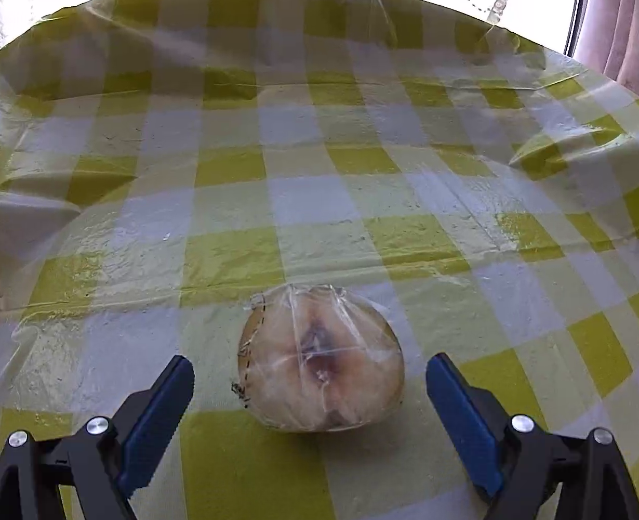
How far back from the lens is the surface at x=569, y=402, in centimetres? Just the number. 12.4
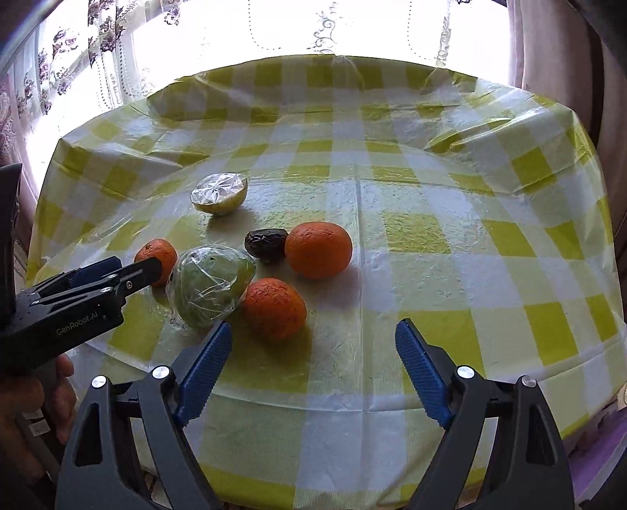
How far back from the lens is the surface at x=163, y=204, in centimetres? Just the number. 28.3
